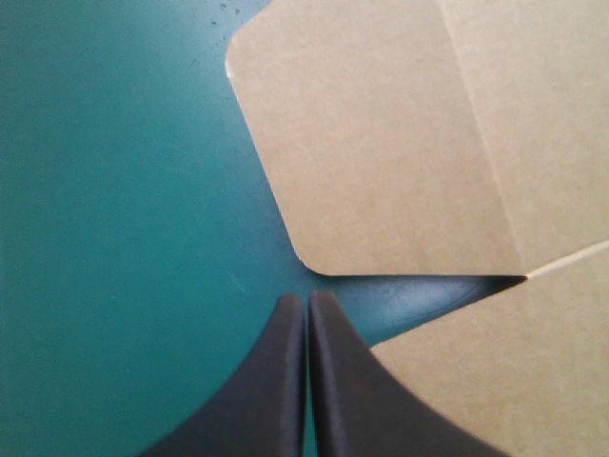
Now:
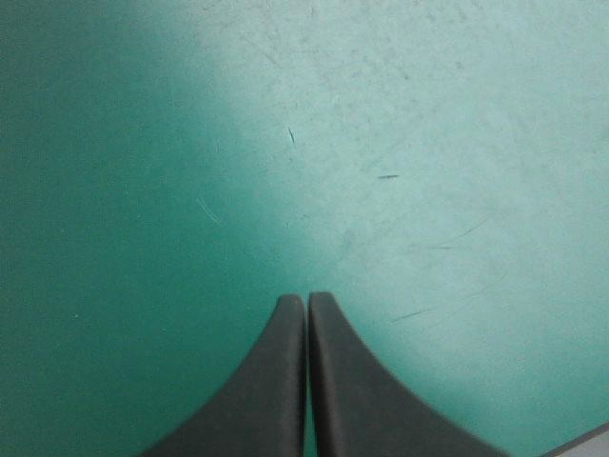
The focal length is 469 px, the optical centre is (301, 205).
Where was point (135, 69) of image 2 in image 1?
[166, 150]
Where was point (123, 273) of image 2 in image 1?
[165, 335]
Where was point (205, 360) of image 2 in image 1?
hidden
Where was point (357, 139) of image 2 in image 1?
[362, 218]
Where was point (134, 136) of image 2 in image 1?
[169, 212]
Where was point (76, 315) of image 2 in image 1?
[127, 371]
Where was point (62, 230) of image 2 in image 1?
[110, 297]
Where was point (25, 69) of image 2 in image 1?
[67, 147]
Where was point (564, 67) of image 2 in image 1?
[540, 156]
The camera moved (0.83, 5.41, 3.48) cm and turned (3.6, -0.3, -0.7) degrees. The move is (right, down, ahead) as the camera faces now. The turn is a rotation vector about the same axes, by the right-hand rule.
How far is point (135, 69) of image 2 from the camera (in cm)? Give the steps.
In image 1: (166, 150)
Lens distortion: small
Corrected for the turn = (166, 150) rotated by (-3.6, 0.3, 0.7) degrees = (170, 178)
Disparity in y = 178 − 69 = 109 px
Pixels from centre = 178 − 205 = -27 px
Depth = (focal length × move down − pixels from centre × move ahead) / disparity = (469 × 5.41 − (-27) × 3.48) / 109 = (2537.29 − (-93.96)) / 109 = 2631.25 / 109 = 24.1 cm
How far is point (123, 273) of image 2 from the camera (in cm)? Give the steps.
In image 1: (165, 335)
Lens distortion: small
Corrected for the turn = (165, 335) rotated by (-3.6, 0.3, 0.7) degrees = (163, 365)
Disparity in y = 365 − 273 = 92 px
Pixels from centre = 365 − 205 = 160 px
Depth = (focal length × move down − pixels from centre × move ahead) / disparity = (469 × 5.41 − 160 × 3.48) / 92 = (2537.29 − 556.8) / 92 = 1980.49 / 92 = 21.5 cm
